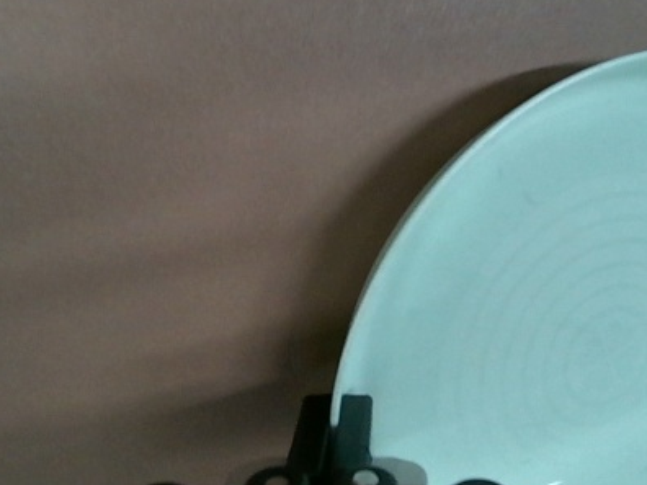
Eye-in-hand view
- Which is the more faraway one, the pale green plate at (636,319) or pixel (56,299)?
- The pale green plate at (636,319).
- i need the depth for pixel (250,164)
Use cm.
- Approx. 15.0 cm.
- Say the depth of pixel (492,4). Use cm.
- Approx. 15.1 cm.
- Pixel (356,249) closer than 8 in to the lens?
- Yep.
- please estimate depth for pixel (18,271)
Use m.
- Approx. 0.147 m.
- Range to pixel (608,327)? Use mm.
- Approx. 179 mm.
